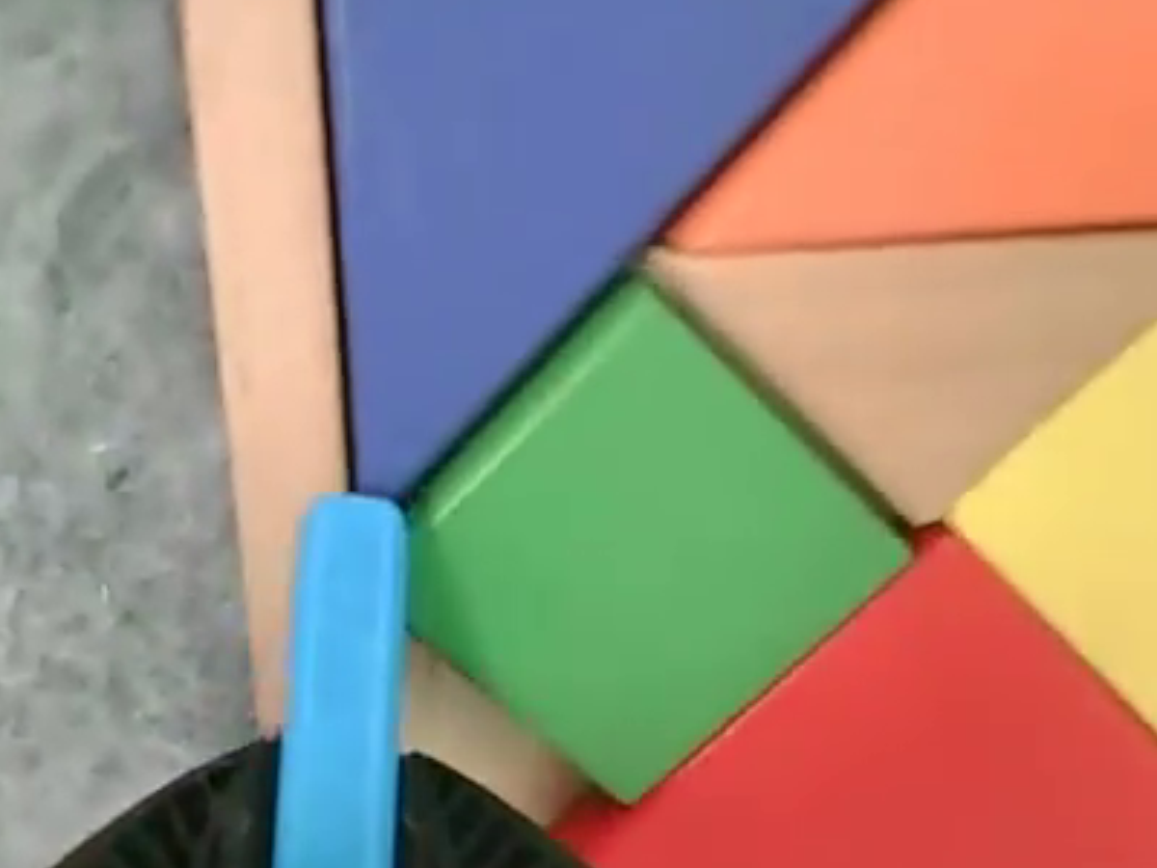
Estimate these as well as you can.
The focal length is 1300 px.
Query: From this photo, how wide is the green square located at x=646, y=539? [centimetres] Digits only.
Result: 3.7
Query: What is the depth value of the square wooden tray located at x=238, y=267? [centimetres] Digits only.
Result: 10.9
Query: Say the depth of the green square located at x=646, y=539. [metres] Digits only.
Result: 0.119
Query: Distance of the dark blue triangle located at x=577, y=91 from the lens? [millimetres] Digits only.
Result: 105
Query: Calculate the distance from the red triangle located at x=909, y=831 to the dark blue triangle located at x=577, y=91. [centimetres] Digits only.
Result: 7.9
